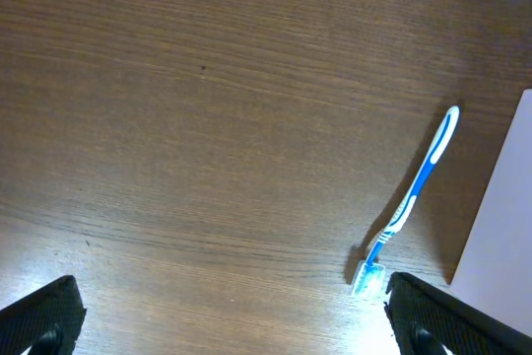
Would lifting the square white-walled cardboard container at pixel [503, 276] straight up in the picture leave it on the right side of the image?
yes
Would rotating the camera to the left push the blue toothbrush at pixel [367, 281] further from the centre of view?
yes
